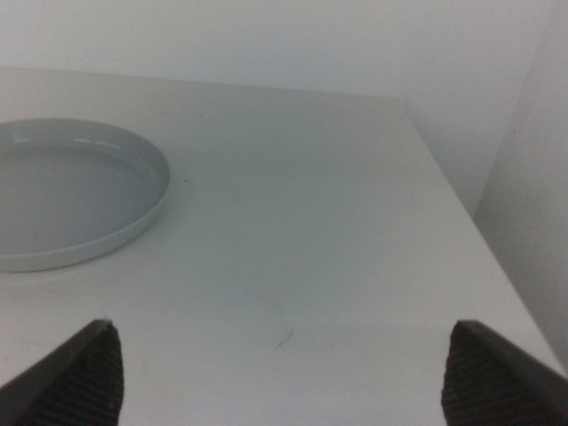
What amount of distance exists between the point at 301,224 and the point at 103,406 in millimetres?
308

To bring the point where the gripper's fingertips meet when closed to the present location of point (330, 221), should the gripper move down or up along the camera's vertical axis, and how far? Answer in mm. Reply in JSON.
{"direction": "up", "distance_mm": 24}

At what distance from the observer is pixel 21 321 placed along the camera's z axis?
0.297 m

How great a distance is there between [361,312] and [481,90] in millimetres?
413

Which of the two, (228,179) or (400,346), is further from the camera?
(228,179)

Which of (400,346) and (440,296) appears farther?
(440,296)

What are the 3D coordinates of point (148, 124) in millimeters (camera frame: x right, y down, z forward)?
(-130, -85, 510)

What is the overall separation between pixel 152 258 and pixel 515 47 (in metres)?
0.486

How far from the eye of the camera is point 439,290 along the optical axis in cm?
36.2

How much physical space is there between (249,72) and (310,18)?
90mm

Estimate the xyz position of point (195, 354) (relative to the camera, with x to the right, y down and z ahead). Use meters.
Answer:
(-0.049, 0.078, 0.293)

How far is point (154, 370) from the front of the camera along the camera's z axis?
28.1 centimetres

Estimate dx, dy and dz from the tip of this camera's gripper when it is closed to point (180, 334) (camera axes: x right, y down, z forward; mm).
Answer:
(-60, 38, 184)

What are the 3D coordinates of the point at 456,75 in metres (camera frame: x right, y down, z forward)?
(0.199, -0.159, 0.631)

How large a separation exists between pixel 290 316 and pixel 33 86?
398 millimetres

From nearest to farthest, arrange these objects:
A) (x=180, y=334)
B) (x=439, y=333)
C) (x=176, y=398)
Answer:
1. (x=176, y=398)
2. (x=180, y=334)
3. (x=439, y=333)

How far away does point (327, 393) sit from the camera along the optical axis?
283 mm

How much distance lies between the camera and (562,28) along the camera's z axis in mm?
575

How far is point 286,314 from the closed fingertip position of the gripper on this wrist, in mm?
210

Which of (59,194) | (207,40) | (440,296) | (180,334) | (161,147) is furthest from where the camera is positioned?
(207,40)

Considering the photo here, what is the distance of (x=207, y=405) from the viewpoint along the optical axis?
0.879ft

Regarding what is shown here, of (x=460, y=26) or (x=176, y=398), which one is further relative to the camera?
(x=460, y=26)

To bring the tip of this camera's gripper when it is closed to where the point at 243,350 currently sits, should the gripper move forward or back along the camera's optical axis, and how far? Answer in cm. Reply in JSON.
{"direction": "forward", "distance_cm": 18.0}

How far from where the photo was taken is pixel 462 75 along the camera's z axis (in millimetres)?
631

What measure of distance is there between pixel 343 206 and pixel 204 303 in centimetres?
15.6

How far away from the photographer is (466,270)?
383 millimetres

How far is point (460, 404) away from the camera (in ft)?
0.369
